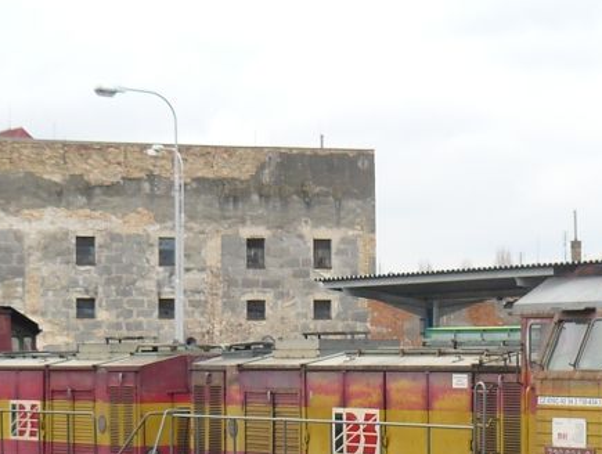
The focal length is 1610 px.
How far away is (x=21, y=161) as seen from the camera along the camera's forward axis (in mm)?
49270

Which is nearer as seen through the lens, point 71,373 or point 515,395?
point 515,395

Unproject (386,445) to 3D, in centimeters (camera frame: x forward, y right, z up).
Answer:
(1395, 74, -190)

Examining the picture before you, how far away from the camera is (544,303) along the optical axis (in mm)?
12221

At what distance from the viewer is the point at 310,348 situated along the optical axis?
15.5 meters

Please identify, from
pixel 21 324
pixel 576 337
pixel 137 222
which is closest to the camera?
pixel 576 337

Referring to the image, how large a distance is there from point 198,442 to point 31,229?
1320 inches

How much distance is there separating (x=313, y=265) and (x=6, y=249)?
9.57m

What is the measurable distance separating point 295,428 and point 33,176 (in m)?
35.3

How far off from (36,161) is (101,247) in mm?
3199

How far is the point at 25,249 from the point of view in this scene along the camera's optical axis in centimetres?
4910

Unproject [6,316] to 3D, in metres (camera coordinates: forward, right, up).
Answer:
(21.62, -3.90, -1.19)

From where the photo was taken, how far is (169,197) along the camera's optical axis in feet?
165

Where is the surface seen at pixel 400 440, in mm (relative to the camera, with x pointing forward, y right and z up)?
(13822, 857, -1843)

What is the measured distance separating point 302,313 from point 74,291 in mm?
7260

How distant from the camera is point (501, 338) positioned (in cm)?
1444

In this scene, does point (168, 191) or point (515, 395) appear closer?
point (515, 395)

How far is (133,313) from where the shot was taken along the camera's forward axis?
49.9 metres

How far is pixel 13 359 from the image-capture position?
65.9 feet

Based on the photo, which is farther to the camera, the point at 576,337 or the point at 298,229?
the point at 298,229

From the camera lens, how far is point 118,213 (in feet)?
164

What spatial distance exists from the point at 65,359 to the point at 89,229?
101ft

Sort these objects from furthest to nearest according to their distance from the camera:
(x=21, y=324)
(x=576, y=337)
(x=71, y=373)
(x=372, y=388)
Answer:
(x=21, y=324)
(x=71, y=373)
(x=372, y=388)
(x=576, y=337)
